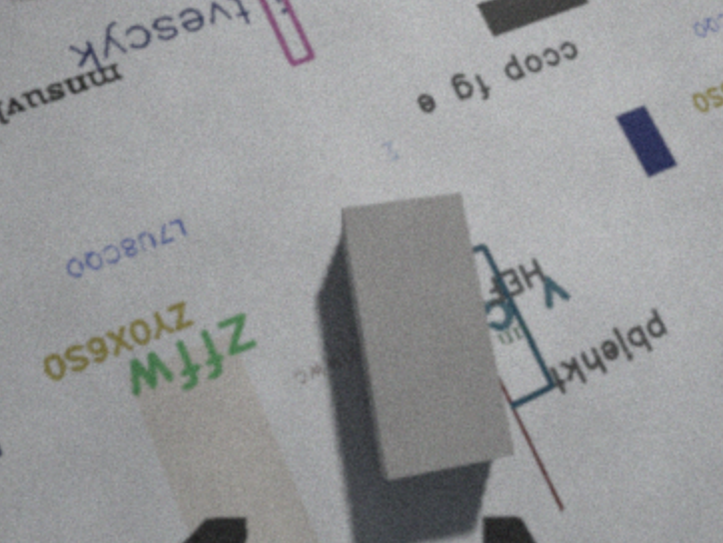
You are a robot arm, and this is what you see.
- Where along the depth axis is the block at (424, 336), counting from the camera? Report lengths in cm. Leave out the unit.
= 18.5
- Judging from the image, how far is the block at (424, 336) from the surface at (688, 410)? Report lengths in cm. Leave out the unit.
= 9.9
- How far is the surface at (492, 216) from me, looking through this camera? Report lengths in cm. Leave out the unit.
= 22.2
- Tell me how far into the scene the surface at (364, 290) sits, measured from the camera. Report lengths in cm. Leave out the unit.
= 18.8
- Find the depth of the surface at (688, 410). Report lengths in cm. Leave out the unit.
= 20.7
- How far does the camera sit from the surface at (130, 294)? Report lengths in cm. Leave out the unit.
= 21.0
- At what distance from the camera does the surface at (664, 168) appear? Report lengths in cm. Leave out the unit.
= 23.0
